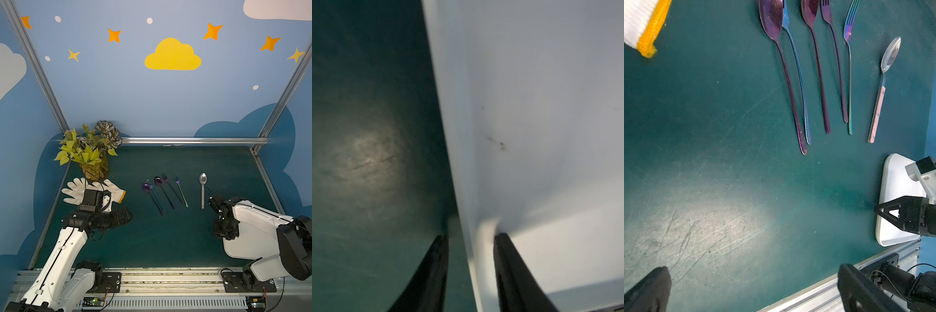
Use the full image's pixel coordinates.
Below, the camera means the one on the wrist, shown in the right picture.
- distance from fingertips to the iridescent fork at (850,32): 38.6 cm
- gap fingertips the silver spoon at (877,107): 42.2 cm
